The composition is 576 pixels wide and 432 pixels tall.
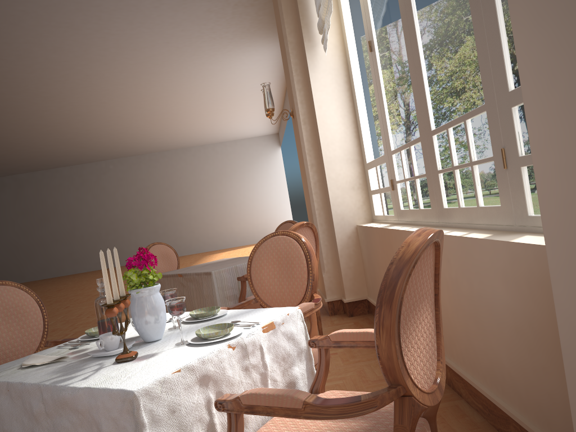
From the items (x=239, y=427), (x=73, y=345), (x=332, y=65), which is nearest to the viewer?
(x=239, y=427)

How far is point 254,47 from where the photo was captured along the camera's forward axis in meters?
8.90

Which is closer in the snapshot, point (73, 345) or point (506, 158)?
point (73, 345)

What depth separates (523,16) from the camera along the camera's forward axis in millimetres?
762

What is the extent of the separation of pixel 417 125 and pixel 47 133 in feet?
40.2

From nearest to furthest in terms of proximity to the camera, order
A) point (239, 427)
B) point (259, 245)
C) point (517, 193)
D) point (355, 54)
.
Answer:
point (239, 427), point (517, 193), point (259, 245), point (355, 54)

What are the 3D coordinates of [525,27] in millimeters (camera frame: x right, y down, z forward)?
(363, -298, 764)

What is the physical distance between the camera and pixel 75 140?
14304 mm

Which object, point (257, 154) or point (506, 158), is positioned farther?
point (257, 154)

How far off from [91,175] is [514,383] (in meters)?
18.8

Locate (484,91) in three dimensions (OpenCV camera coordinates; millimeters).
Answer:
(779, -518, 1978)

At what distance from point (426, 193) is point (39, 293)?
11952mm

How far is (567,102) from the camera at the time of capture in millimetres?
694

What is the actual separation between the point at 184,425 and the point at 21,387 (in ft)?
1.61

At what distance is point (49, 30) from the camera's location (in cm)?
685

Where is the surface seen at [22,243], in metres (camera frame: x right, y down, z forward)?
(-9.86, 0.79, 18.54)

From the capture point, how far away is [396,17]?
2.91 m

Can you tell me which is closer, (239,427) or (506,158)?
(239,427)

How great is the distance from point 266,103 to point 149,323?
137 inches

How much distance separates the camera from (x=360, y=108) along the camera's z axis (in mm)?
4211

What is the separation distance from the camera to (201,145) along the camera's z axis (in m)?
18.8

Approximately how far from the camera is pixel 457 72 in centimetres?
222

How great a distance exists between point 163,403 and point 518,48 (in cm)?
104
